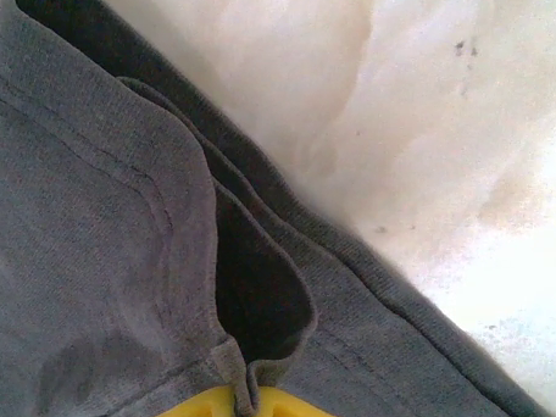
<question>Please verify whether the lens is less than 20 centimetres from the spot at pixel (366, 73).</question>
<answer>Yep.</answer>
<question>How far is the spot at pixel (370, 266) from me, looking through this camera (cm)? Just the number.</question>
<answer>10.9</answer>
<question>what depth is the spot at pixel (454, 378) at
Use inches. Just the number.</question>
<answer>4.5</answer>
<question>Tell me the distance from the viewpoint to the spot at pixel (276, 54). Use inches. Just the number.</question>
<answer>3.8</answer>
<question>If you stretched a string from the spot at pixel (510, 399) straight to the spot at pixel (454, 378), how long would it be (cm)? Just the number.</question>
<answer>1.4</answer>
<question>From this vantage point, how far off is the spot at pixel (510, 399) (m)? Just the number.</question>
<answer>0.113</answer>
